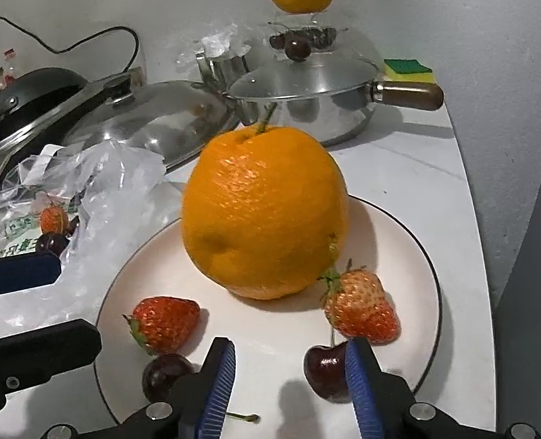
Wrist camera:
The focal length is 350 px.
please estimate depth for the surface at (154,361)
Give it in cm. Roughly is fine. 15 cm from the camera.
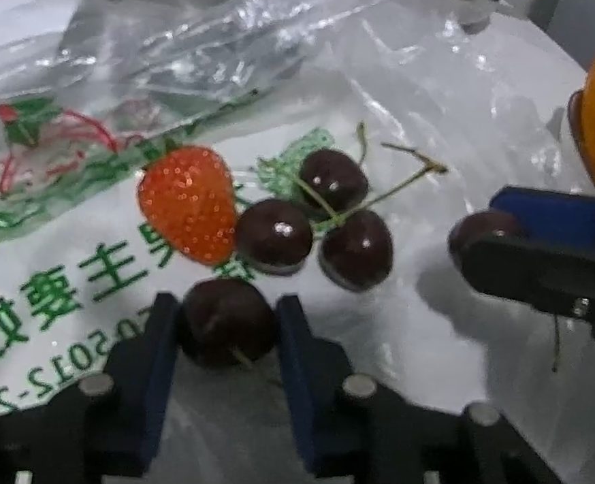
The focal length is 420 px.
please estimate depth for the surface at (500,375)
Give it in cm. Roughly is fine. 14 cm from the camera.
